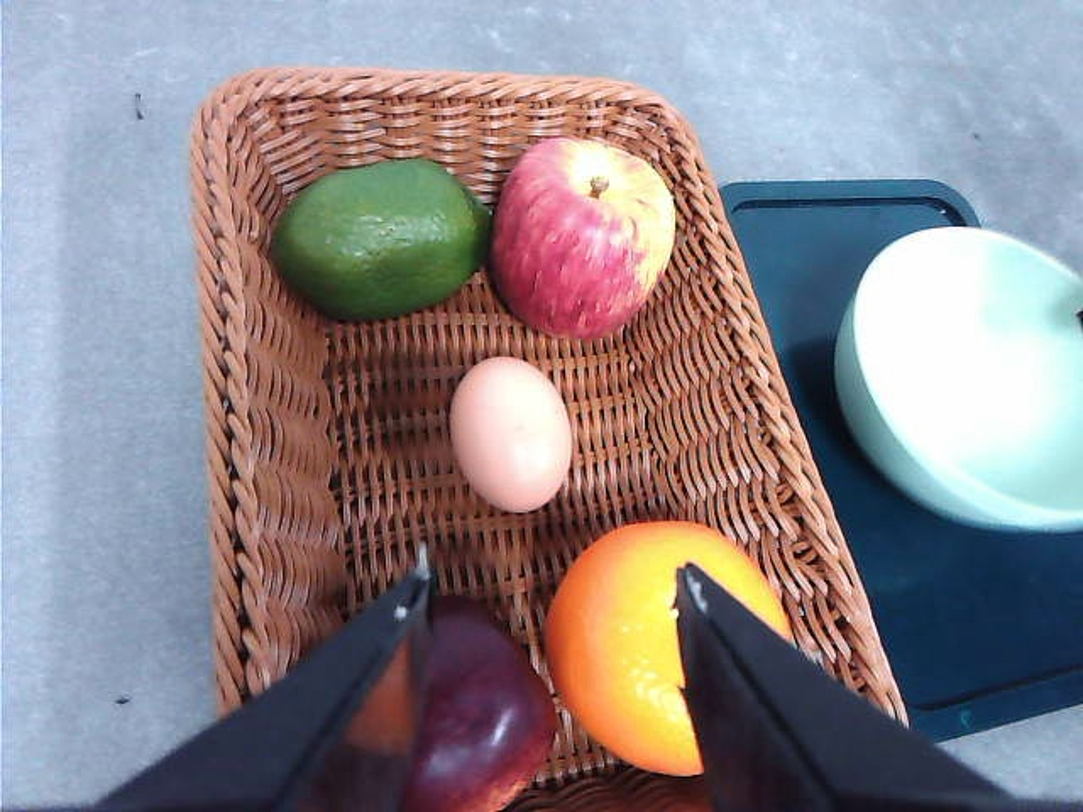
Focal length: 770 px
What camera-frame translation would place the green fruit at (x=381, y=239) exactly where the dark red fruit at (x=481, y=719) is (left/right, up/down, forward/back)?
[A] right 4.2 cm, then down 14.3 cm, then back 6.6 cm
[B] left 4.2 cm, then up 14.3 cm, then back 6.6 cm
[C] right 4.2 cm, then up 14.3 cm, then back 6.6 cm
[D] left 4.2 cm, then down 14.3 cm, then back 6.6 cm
[A]
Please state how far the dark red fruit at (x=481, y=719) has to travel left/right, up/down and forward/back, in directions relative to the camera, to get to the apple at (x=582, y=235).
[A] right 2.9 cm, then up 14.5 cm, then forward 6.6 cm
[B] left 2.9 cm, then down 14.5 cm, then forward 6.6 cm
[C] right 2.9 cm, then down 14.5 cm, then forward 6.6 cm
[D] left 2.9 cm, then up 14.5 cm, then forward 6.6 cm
[A]
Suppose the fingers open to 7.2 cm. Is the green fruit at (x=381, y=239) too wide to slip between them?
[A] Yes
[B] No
[B]
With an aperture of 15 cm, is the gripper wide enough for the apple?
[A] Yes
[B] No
[A]
